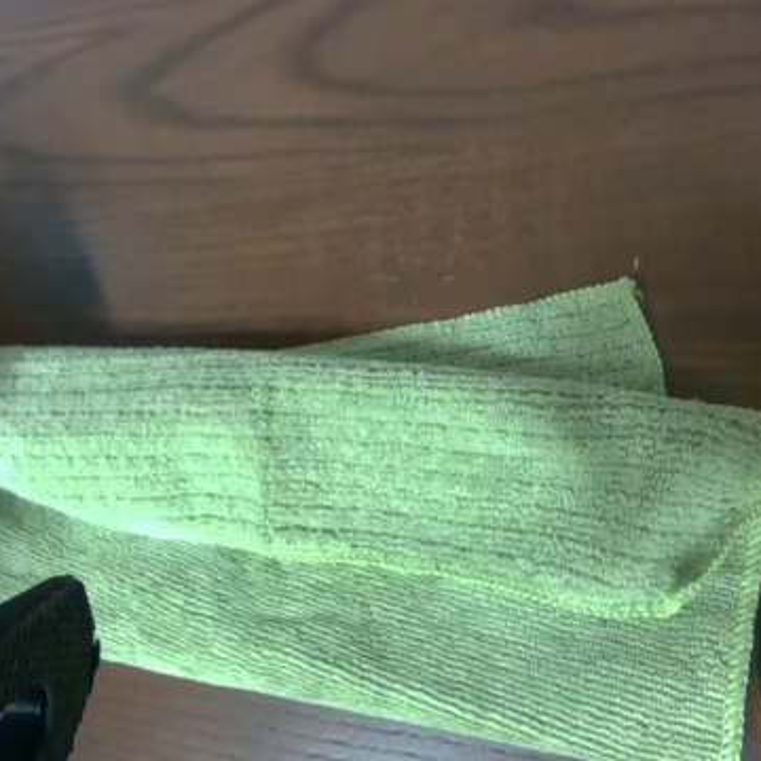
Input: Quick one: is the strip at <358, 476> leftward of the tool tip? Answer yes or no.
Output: yes
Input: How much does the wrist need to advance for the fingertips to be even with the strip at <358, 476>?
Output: The approach-axis offset between the TCP and the strip at <358, 476> is 0.104 m.
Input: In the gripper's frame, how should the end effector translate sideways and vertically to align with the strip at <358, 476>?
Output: To center the strip at <358, 476> on the tool axis, the gripper moves 0.018 m to the left and 0.042 m down.
